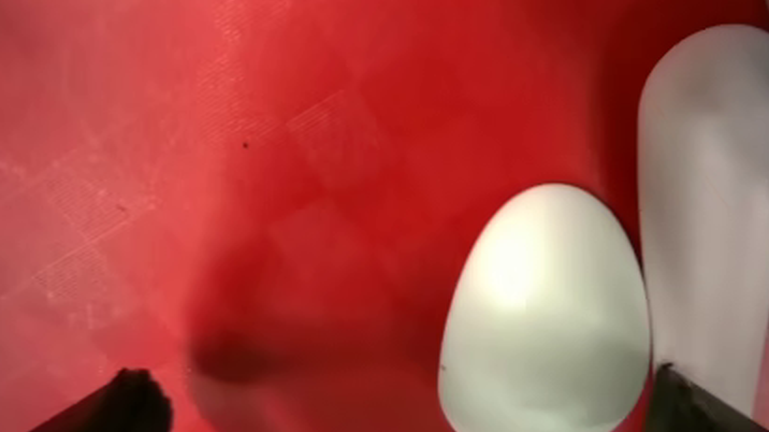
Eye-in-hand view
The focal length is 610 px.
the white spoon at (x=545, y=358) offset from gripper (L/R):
Right by 2.4 centimeters
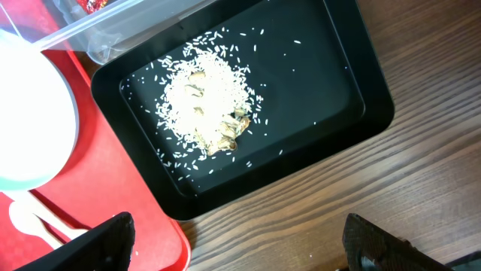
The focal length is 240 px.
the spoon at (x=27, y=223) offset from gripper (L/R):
Left by 27.8 centimeters
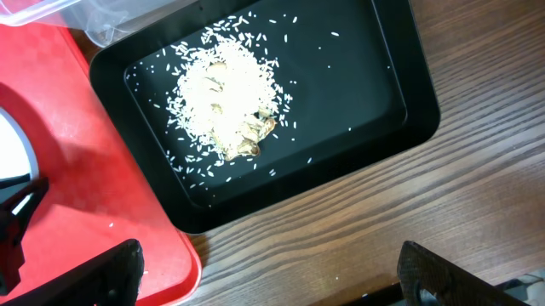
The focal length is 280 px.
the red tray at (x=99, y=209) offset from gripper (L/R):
Left by 19.0 centimeters
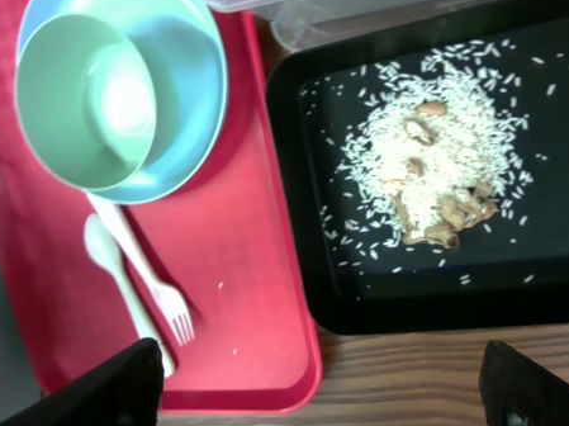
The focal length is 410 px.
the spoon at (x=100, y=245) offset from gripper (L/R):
Left by 19.4 centimeters
